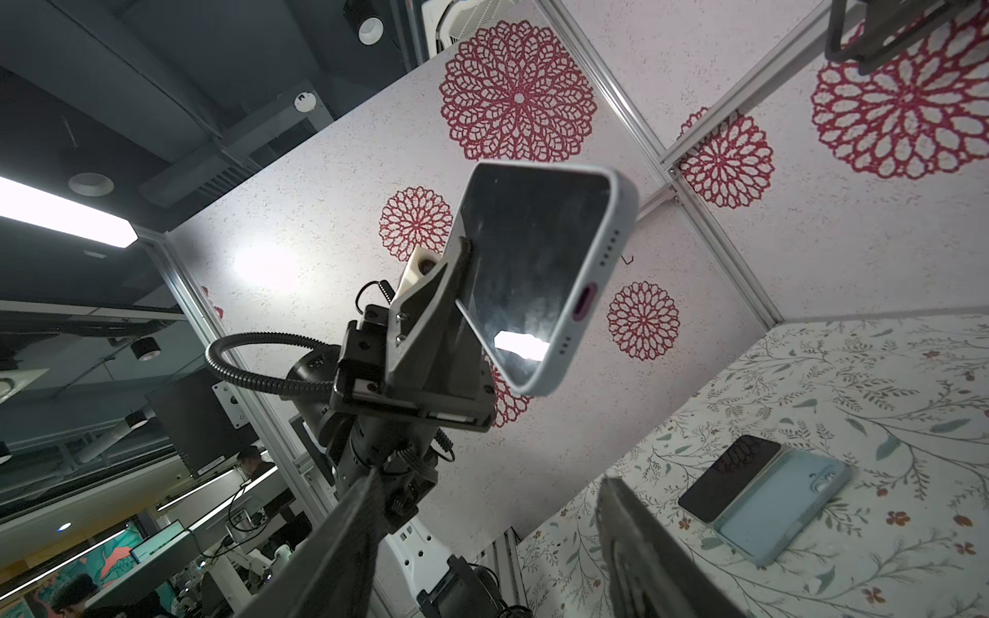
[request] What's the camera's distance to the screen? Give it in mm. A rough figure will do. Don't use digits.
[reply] One hundred twenty-two millimetres
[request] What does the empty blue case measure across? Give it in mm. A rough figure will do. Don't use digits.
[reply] Seventy-seven millimetres
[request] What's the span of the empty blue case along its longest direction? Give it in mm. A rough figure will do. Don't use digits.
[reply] One hundred fifty-one millimetres
